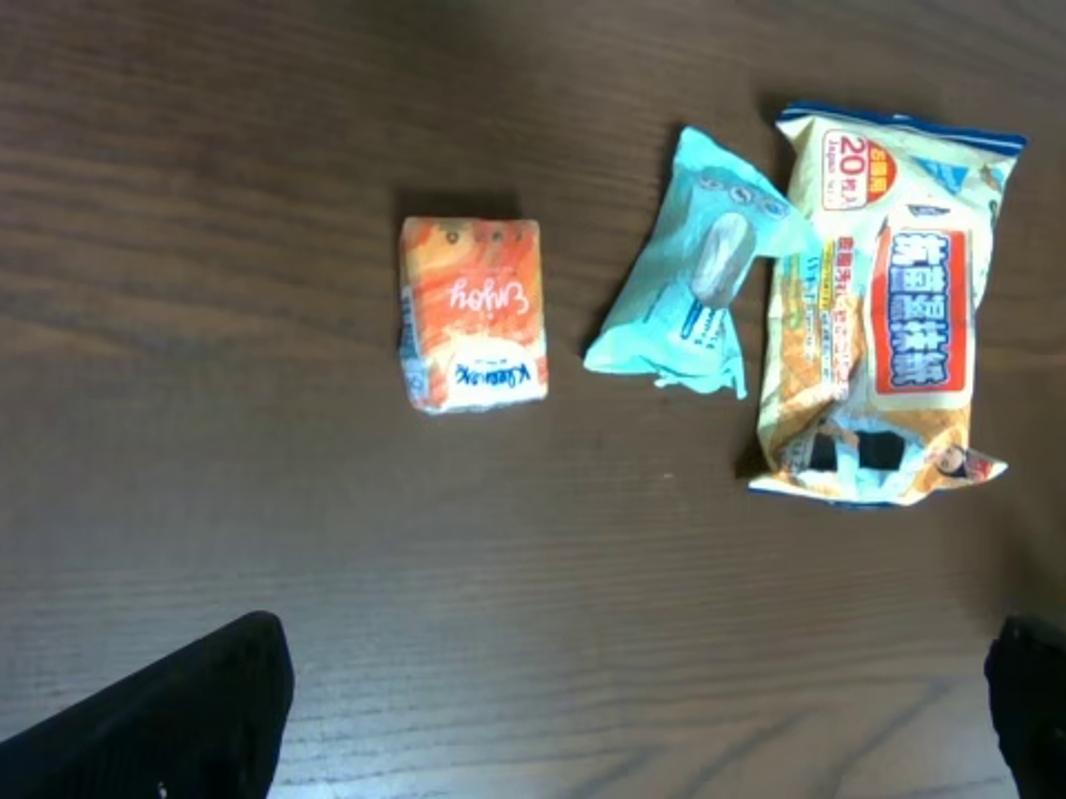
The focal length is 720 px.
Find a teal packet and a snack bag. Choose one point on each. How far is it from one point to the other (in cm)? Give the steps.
Teal packet: pixel (729, 223), depth ≈ 31.7 cm
Snack bag: pixel (898, 178), depth ≈ 33.8 cm
Gap across the image ≈ 8.7 cm
Depth gap = 33.8 - 31.7 = 2.1 cm
Straight-line distance = sqrt(gap across the image^2 + depth gap^2) = sqrt(8.7^2 + 2.1^2) = 8.9 cm
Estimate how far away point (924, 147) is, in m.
0.356
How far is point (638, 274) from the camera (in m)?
0.333
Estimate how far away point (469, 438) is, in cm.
30.8
